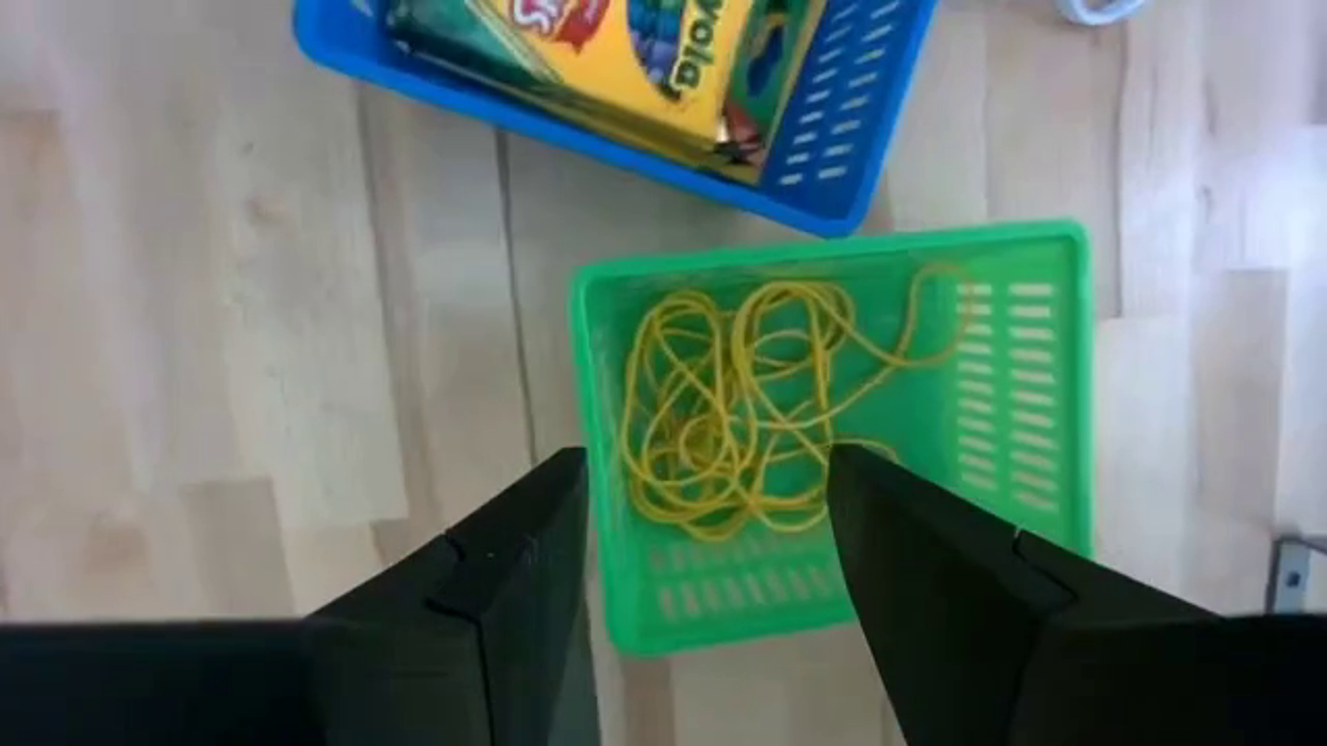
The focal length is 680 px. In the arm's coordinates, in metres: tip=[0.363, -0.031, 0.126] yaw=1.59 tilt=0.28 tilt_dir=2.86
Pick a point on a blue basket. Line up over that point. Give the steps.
Blue basket: at (813, 193)
Going straight down, the gripper lands at: (660, 390)
Gap right in the image ≈ 0.042 m
Gap up in the image ≈ 0.062 m
Image right, in the arm's axes = (cos(yaw), sin(yaw)) = (cos(1.59), sin(1.59)) = (-0.019, 1.000)
Image up, in the arm's axes = (-sin(yaw), cos(yaw)) = (-1.000, -0.019)
Move = gap right · image right + gap up · image up = 0.042 · (-0.019, 1.000) + 0.062 · (-1.000, -0.019) = (-0.063, 0.041) m
Target = tip + move = (0.363, -0.031) + (-0.063, 0.041) = (0.300, 0.010) m
Length of the move = √((-0.063)² + 0.041²) = 0.075 m
Already lined up (within 0.02 m)? 0.075 ≥ 0.02, so no
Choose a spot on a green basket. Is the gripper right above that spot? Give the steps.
Green basket: at (983, 417)
Going straight down, the gripper lands at: (660, 390)
Gap right in the image ≈ 0.116 m
Gap up in the image ≈ -0.009 m
Image right, in the arm's axes = (cos(yaw), sin(yaw)) = (cos(1.59), sin(1.59)) = (-0.019, 1.000)
Image up, in the arm's axes = (-sin(yaw), cos(yaw)) = (-1.000, -0.019)
Move = gap right · image right + gap up · image up = 0.116 · (-0.019, 1.000) + (-0.009) · (-1.000, -0.019) = (0.007, 0.116) m
Target = tip + move = (0.363, -0.031) + (0.007, 0.116) = (0.370, 0.085) m
Length of the move = √(0.007² + 0.116²) = 0.116 m
Lined up (within 0.02 m)? 0.116 ≥ 0.02, so no
